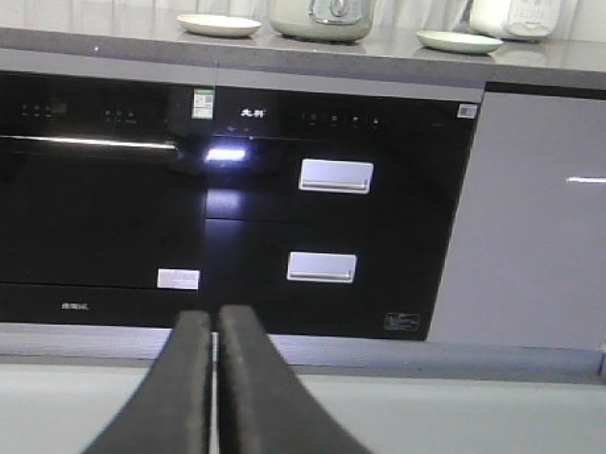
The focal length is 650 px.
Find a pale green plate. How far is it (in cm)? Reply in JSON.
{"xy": [458, 40], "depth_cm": 159.8}
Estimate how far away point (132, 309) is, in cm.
159.9
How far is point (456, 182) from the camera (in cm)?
152.0
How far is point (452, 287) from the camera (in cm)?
162.0
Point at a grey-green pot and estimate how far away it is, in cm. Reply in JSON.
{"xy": [322, 11], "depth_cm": 145.1}
